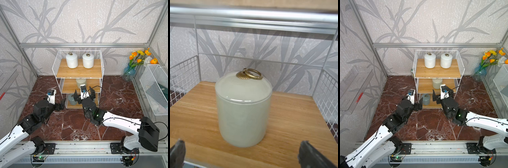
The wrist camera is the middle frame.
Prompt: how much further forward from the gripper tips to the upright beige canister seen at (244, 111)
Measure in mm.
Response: About 39 millimetres, forward only.

